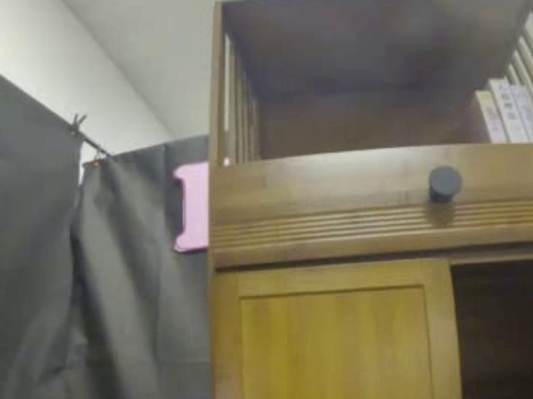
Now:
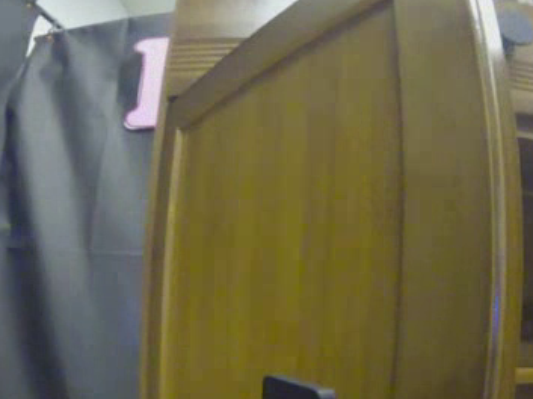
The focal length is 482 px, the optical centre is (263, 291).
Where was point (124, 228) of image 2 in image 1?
[184, 342]
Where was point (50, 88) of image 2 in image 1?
[105, 215]
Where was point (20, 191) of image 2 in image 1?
[92, 310]
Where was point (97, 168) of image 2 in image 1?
[156, 288]
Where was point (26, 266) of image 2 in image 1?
[94, 381]
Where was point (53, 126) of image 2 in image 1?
[107, 247]
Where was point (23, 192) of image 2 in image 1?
[95, 311]
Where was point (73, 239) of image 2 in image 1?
[136, 354]
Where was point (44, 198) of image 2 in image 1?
[106, 316]
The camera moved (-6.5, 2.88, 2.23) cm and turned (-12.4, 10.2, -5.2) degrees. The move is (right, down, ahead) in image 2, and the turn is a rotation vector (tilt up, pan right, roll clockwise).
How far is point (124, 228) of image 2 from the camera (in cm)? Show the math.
Same point in image 1: (184, 342)
Lens distortion: too large to triangulate
Estimated depth ≈ 94.9 cm
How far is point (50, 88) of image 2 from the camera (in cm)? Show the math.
Same point in image 1: (105, 215)
Lens distortion: too large to triangulate
Estimated depth ≈ 90.5 cm
